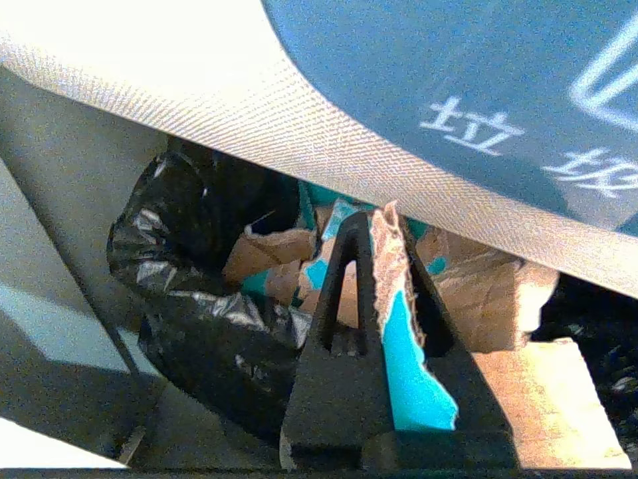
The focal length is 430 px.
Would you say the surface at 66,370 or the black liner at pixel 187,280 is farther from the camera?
the surface at 66,370

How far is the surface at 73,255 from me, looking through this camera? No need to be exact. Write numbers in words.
thirty-two centimetres

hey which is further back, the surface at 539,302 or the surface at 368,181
the surface at 539,302

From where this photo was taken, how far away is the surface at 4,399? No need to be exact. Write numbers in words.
thirty centimetres

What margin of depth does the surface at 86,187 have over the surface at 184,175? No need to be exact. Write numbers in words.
six centimetres

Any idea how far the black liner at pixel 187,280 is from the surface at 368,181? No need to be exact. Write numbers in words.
eleven centimetres

